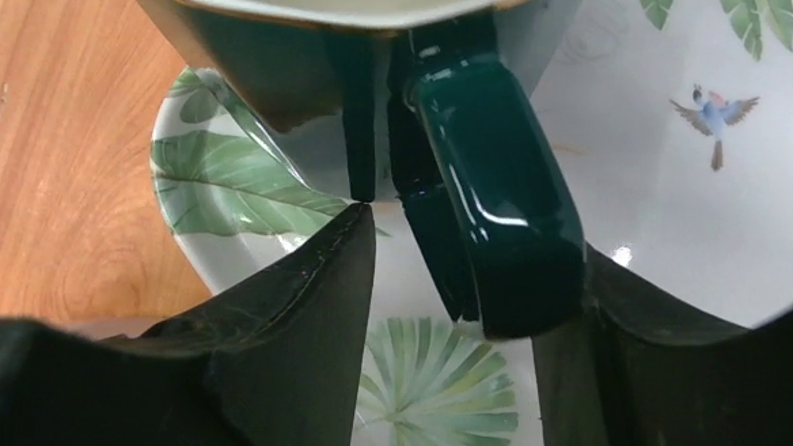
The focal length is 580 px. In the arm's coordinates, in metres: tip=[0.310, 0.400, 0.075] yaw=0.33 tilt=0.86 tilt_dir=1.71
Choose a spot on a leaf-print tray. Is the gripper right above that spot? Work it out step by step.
Leaf-print tray: pixel (780, 99)
Spot straight below the gripper: (425, 222)
Error right in the picture ≈ 0.141 m
Error up in the picture ≈ 0.034 m
Picture right, in the arm's axes = (cos(yaw), sin(yaw)) = (cos(0.33), sin(0.33)) = (0.946, 0.324)
Picture up, in the arm's axes = (-sin(yaw), cos(yaw)) = (-0.324, 0.946)
Move = error right * picture right + error up * picture up = 0.141 * (0.946, 0.324) + 0.034 * (-0.324, 0.946) = (0.122, 0.078) m
Goal = tip + move = (0.310, 0.400) + (0.122, 0.078) = (0.432, 0.478) m
Length of the move = sqrt(0.122^2 + 0.078^2) = 0.145 m
Lined up (within 0.02 m)? 0.145 >= 0.02, so no
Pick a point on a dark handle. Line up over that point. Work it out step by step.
Dark handle: pixel (516, 216)
Spot straight below the gripper: (425, 222)
Error right in the picture ≈ 0.000 m
Error up in the picture ≈ 0.013 m
Picture right, in the arm's axes = (cos(yaw), sin(yaw)) = (cos(0.33), sin(0.33)) = (0.946, 0.324)
Picture up, in the arm's axes = (-sin(yaw), cos(yaw)) = (-0.324, 0.946)
Move = error right * picture right + error up * picture up = 0.000 * (0.946, 0.324) + 0.013 * (-0.324, 0.946) = (-0.004, 0.012) m
Goal = tip + move = (0.310, 0.400) + (-0.004, 0.012) = (0.306, 0.412) m
Length of the move = sqrt((-0.004)^2 + 0.012^2) = 0.013 m
Lined up before moving (within 0.02 m)? 0.013 < 0.02, so yes
